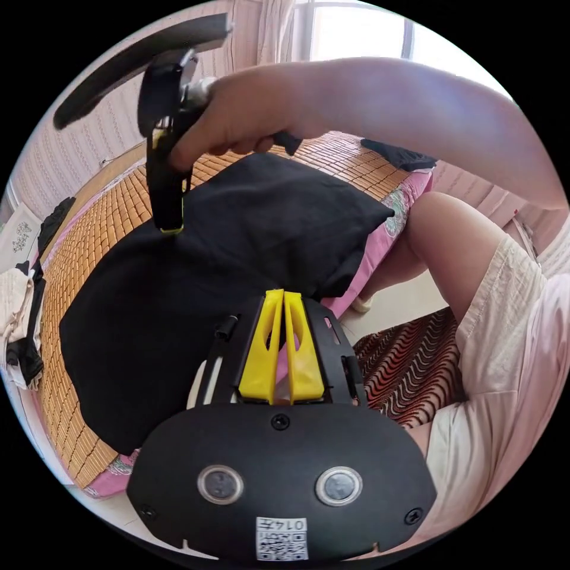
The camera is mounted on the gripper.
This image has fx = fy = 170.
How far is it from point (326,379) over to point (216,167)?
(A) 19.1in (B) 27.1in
(A) 19.1in
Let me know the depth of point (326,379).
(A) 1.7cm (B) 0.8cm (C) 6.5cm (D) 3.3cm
(C) 6.5cm
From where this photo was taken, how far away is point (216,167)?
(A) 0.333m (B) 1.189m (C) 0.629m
(A) 0.333m
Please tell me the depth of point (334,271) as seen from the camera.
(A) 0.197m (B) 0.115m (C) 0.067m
(A) 0.197m
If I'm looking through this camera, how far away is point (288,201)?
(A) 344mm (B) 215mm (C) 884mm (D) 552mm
(B) 215mm
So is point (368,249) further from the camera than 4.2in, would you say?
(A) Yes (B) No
(A) Yes
